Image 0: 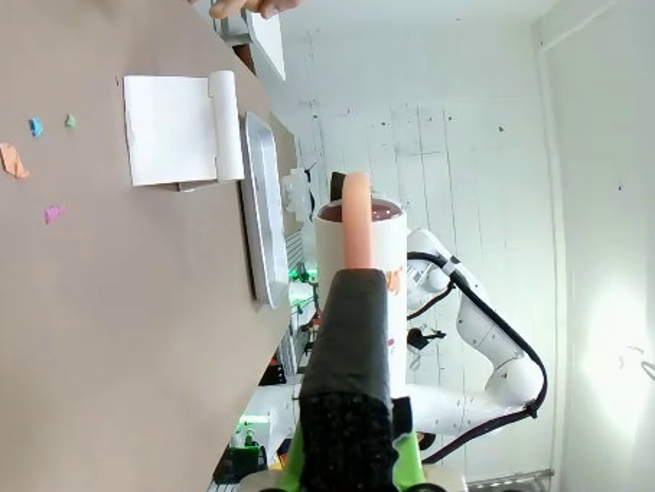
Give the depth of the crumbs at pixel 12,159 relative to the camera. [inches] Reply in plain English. Measured from the camera, the crumbs at pixel 12,159 are 10.6 inches away.
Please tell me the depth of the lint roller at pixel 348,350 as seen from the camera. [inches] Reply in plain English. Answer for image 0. The distance between the lens and the lint roller at pixel 348,350 is 4.6 inches.
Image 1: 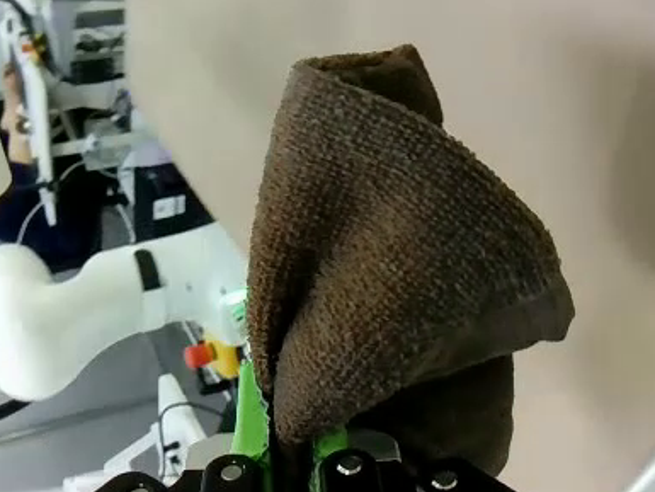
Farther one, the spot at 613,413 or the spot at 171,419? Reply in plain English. Out of the spot at 613,413 and the spot at 171,419, the one further from the camera is the spot at 171,419.
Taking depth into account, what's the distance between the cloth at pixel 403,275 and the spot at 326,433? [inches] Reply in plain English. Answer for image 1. The cloth at pixel 403,275 and the spot at 326,433 are 1.3 inches apart.
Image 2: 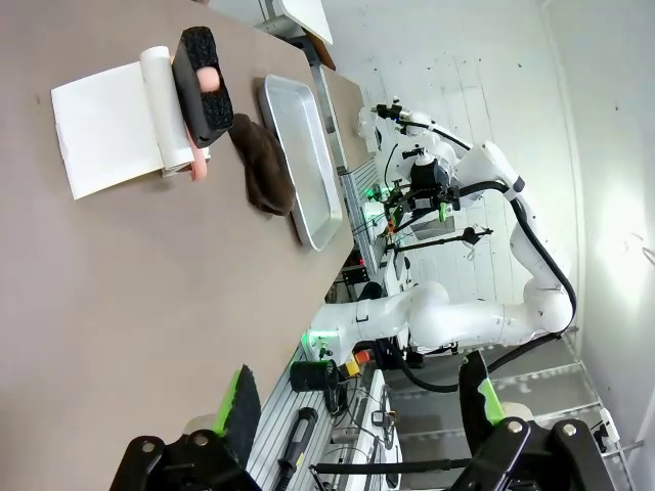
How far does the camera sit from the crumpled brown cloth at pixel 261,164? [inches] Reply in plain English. The camera sees the crumpled brown cloth at pixel 261,164 at a depth of 22.5 inches.
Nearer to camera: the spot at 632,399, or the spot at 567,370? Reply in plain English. Depth-wise, of the spot at 632,399 and the spot at 567,370, the nearer is the spot at 632,399.
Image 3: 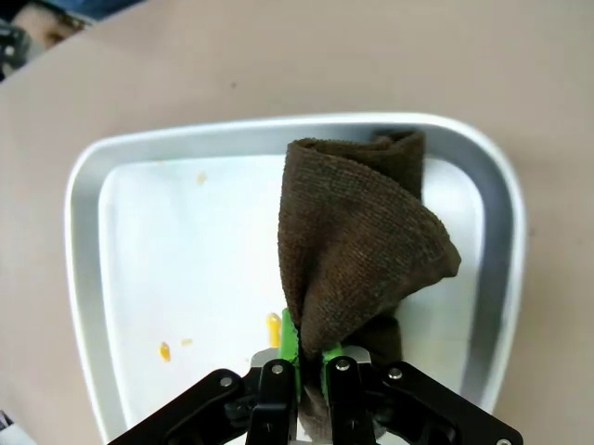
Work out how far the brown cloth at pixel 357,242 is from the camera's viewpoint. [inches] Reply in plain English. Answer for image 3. The scene depth at the brown cloth at pixel 357,242 is 4.3 inches.
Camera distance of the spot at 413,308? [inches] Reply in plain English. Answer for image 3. The photo places the spot at 413,308 at a depth of 6.9 inches.
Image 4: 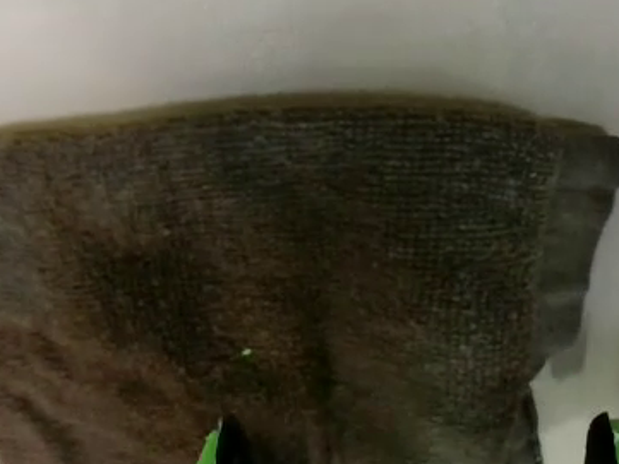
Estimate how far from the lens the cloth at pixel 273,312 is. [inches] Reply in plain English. The cloth at pixel 273,312 is at a depth of 5.3 inches.
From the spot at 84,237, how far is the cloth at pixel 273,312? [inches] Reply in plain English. Going straight from the spot at 84,237 to the cloth at pixel 273,312 covers 1.8 inches.
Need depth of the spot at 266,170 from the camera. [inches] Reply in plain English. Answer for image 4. From where the picture was taken, the spot at 266,170 is about 4.8 inches away.
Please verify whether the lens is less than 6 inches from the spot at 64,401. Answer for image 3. no
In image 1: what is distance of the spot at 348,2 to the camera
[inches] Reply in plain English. The spot at 348,2 appears at a camera distance of 14.3 inches.
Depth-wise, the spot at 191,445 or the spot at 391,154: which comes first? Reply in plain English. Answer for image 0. Of the spot at 191,445 and the spot at 391,154, the lower depth value goes to the spot at 191,445.
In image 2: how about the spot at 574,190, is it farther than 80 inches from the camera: yes
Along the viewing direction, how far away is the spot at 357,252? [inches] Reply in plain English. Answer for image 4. From the lens, the spot at 357,252 is about 5.0 inches away.
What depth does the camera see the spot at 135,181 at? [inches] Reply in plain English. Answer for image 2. The distance from the camera to the spot at 135,181 comes out to 13.3 inches.
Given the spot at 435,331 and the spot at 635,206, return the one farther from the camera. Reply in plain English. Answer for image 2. Given the spot at 435,331 and the spot at 635,206, the farther one from the lens is the spot at 635,206.
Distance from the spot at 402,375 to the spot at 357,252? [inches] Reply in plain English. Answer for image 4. As the crow flies, the spot at 357,252 to the spot at 402,375 is 1.2 inches.
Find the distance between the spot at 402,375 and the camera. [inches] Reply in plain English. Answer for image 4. In camera coordinates, the spot at 402,375 has a depth of 5.2 inches.
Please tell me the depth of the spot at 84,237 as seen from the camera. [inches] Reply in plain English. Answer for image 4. The spot at 84,237 appears at a camera distance of 5.2 inches.
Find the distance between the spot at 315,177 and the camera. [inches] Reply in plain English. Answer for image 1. The distance from the camera to the spot at 315,177 comes out to 4.6 inches.
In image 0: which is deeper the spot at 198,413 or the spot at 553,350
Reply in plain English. Comparing how far the spot at 198,413 and the spot at 553,350 are from the camera, the farther is the spot at 553,350.
